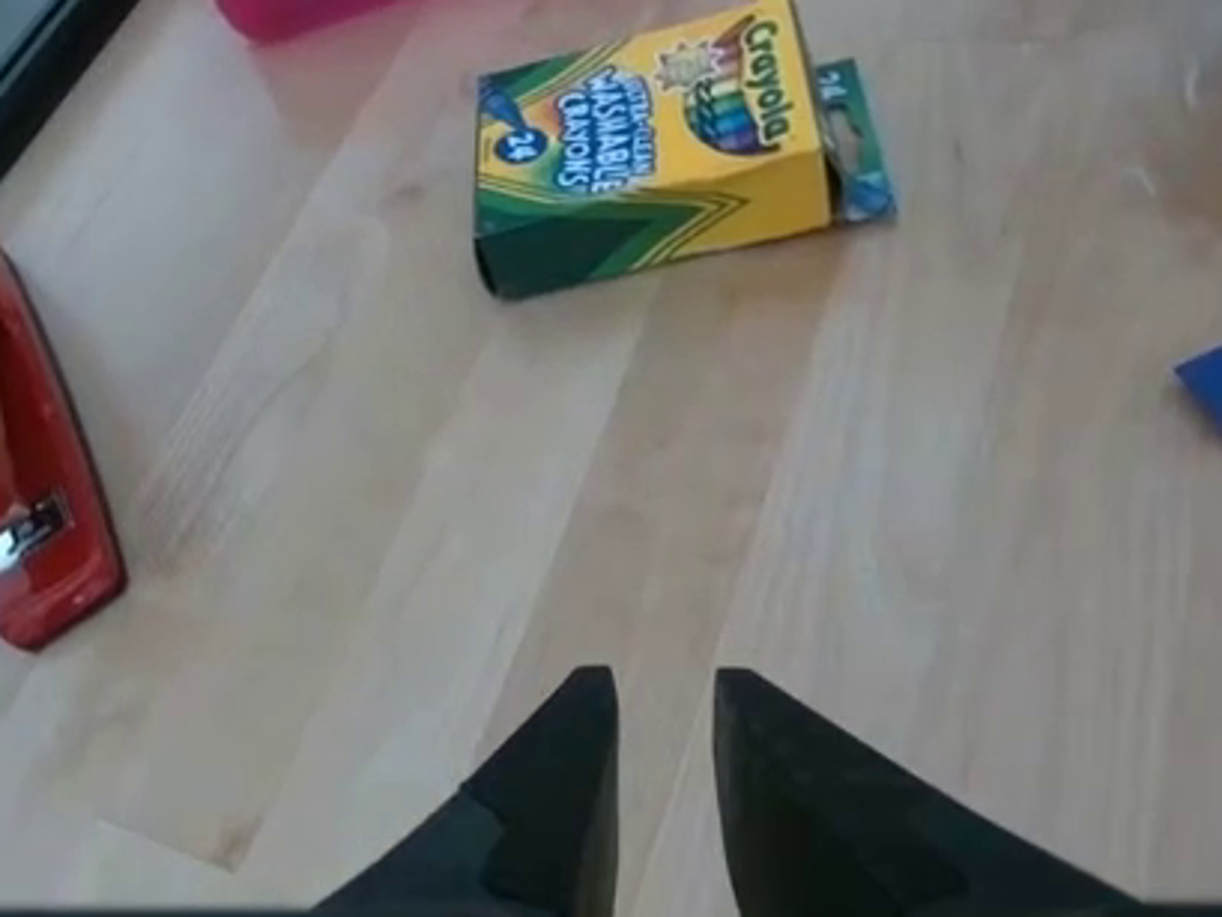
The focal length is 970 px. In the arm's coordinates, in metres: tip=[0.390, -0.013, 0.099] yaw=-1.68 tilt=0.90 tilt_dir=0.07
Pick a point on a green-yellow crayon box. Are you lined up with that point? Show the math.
Green-yellow crayon box: at (667, 147)
Going straight down, the gripper lands at: (743, 889)
Gap right in the picture: about -0.002 m
Gap up in the picture: about 0.191 m
Picture right, in the arm's axes = (cos(yaw), sin(yaw)) = (cos(-1.68), sin(-1.68)) = (-0.109, -0.994)
Picture up, in the arm's axes = (-sin(yaw), cos(yaw)) = (0.994, -0.109)
Move = gap right * picture right + gap up * picture up = -0.002 * (-0.109, -0.994) + 0.191 * (0.994, -0.109) = (0.190, -0.019) m
Goal = tip + move = (0.390, -0.013) + (0.190, -0.019) = (0.580, -0.032) m
Length of the move = sqrt(0.190^2 + (-0.019)^2) = 0.191 m
Lined up (within 0.02 m)? 0.191 >= 0.02, so no
